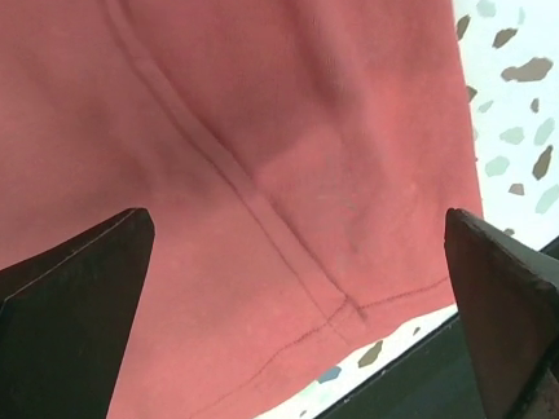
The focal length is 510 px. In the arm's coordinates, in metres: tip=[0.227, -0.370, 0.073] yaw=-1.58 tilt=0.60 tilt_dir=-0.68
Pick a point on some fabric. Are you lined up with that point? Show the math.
Fabric: pixel (184, 20)
Spot straight below the gripper: (247, 151)
Offset right in the image ~ -0.020 m
Offset up in the image ~ 0.052 m
Image right, in the arm's axes = (cos(yaw), sin(yaw)) = (cos(-1.58), sin(-1.58)) = (-0.009, -1.000)
Image up, in the arm's axes = (-sin(yaw), cos(yaw)) = (1.000, -0.009)
Move = offset right * image right + offset up * image up = -0.020 * (-0.009, -1.000) + 0.052 * (1.000, -0.009) = (0.052, 0.020) m
New position = tip + move = (0.227, -0.370) + (0.052, 0.020) = (0.279, -0.350) m
Length of the move = sqrt(0.052**2 + 0.020**2) = 0.056 m
Lined up (within 0.02 m)? 0.056 >= 0.02, so no
